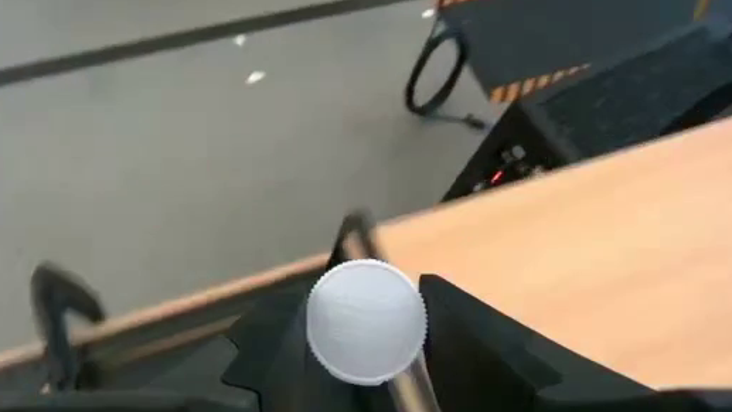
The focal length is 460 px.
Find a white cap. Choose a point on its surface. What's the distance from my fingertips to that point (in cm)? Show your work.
Where the fingertips would meet: at (366, 292), depth ≈ 11.0 cm
White cap: at (366, 302), depth ≈ 9.5 cm
Ahead = object depth - fingertip depth = 9.5 - 11.0 = -1.5 cm
Right of the fingertips ≈ -0.1 cm
Down from the fingertips ≈ -0.1 cm
Total distance = sqrt(ahead^2 + right^2 + down^2) = sqrt((-1.5)^2 + (-0.1)^2 + (-0.1)^2) = 1.5 cm
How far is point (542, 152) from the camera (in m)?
0.83
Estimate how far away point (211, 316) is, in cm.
39.9
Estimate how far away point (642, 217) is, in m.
0.30
